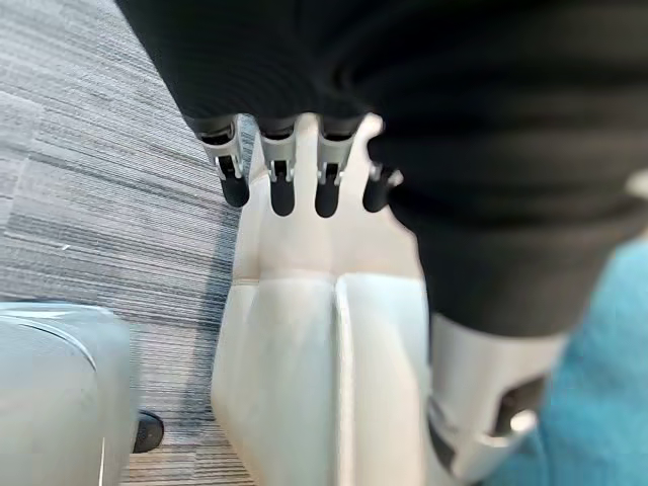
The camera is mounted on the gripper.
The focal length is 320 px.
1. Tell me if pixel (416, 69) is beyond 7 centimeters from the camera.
no
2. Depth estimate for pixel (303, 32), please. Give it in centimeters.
6.0 centimeters
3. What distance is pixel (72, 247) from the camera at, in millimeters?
497 millimeters
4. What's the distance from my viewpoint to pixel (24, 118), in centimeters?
48.1 centimeters
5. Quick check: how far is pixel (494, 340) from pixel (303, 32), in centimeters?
7.2 centimeters
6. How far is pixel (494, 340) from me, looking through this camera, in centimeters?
6.6 centimeters
